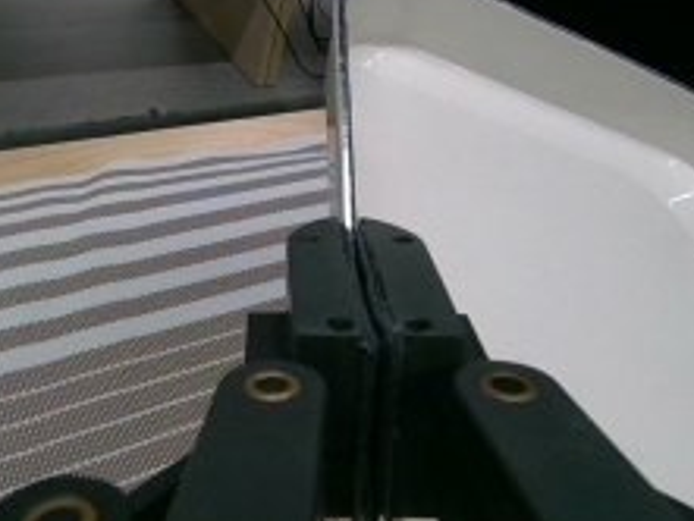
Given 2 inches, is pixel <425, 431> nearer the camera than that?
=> no
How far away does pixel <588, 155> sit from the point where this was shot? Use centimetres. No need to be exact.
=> Depth: 21 centimetres.
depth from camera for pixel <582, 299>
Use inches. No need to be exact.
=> About 7 inches.
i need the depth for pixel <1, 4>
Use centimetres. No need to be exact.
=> 169 centimetres from the camera.
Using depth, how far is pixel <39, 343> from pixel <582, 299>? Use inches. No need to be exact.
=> 9 inches
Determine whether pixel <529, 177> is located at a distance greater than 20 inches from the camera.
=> no
